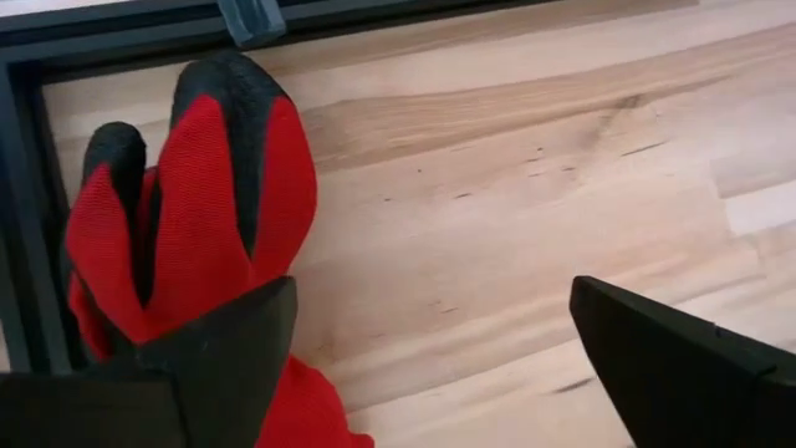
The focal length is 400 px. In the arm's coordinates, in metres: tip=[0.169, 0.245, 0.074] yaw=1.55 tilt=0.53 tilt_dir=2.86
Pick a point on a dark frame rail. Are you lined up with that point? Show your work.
Dark frame rail: at (25, 250)
Going straight down, the gripper lands at: (396, 296)
Error right in the picture ≈ -0.149 m
Error up in the picture ≈ 0.019 m
Picture right, in the arm's axes = (cos(yaw), sin(yaw)) = (cos(1.55), sin(1.55)) = (0.021, 1.000)
Picture up, in the arm's axes = (-sin(yaw), cos(yaw)) = (-1.000, 0.021)
Move = error right × picture right + error up × picture up = -0.149 × (0.021, 1.000) + 0.019 × (-1.000, 0.021) = (-0.022, -0.149) m
Goal = tip + move = (0.169, 0.245) + (-0.022, -0.149) = (0.147, 0.096) m
Distance to move = √((-0.022)² + (-0.149)²) = 0.151 m
Lined up (within 0.02 m)? 0.151 ≥ 0.02, so no
